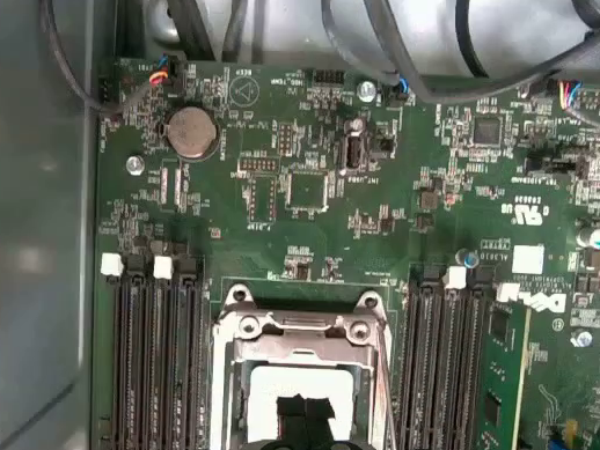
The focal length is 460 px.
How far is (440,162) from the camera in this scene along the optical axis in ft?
0.658

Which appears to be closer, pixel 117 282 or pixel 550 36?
pixel 117 282

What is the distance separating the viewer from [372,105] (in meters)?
0.198

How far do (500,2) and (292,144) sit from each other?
11.5 cm

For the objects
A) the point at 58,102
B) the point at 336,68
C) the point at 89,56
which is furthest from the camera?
the point at 336,68

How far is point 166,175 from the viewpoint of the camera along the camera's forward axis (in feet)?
0.639

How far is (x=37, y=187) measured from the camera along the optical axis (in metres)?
0.152

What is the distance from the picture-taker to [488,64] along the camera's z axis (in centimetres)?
21.2

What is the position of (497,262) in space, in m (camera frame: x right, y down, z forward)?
(0.086, 0.016, 0.203)

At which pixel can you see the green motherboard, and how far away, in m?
(372, 189), 0.200 m

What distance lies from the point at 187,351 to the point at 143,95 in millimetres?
111

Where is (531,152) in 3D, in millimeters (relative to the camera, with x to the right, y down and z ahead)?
(100, -31, 202)

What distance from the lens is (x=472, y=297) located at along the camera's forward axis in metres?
0.194

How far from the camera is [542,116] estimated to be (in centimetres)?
20.2

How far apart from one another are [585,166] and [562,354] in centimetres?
8.4

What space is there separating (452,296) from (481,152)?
0.209ft

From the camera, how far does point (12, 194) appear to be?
136 millimetres
